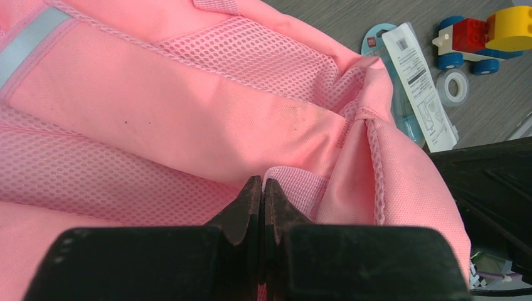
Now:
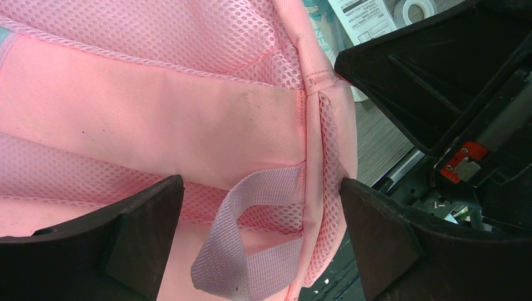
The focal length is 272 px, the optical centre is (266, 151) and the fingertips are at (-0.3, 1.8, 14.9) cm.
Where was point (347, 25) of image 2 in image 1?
[410, 94]
